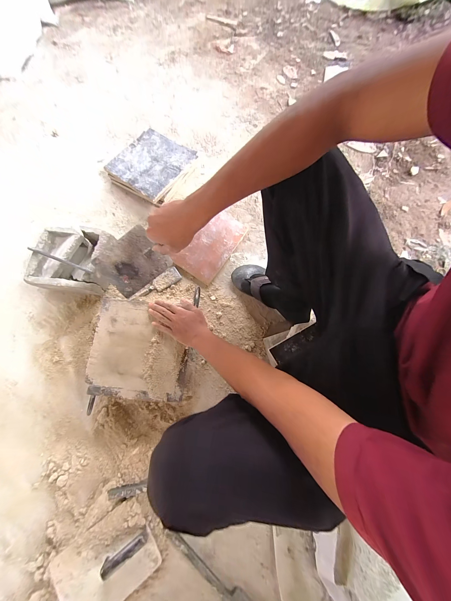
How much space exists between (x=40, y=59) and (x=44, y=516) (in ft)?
5.545

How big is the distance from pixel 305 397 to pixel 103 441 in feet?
2.057

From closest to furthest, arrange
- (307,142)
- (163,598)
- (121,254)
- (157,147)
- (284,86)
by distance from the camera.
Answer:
(307,142)
(121,254)
(163,598)
(157,147)
(284,86)

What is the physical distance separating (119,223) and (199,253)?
321mm

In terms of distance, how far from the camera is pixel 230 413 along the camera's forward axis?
0.314 meters

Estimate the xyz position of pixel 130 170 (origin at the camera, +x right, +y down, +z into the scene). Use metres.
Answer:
(-0.336, -0.462, 0.746)

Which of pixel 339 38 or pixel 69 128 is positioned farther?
pixel 339 38

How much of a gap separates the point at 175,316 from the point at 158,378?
16.1 centimetres

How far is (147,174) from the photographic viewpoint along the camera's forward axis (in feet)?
2.444

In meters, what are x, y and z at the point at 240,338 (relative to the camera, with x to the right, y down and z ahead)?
(0.047, 0.121, 0.672)

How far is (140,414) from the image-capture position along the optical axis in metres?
0.617

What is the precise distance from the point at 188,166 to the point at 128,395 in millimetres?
767

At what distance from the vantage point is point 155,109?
2.857ft

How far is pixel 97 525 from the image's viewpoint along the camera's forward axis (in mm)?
530

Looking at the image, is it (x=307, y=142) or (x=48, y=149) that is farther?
(x=48, y=149)

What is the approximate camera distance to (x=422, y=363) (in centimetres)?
25.2

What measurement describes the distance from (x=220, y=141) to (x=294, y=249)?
0.714 meters

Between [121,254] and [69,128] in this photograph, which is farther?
[69,128]

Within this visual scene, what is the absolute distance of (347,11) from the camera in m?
1.108

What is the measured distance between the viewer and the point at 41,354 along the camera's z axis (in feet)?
2.149

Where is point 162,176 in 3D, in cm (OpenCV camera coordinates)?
(-22.1, -43.7, 74.1)

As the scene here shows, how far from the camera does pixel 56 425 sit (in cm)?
61.6

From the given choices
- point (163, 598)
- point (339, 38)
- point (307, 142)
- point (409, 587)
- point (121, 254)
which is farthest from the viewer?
point (339, 38)
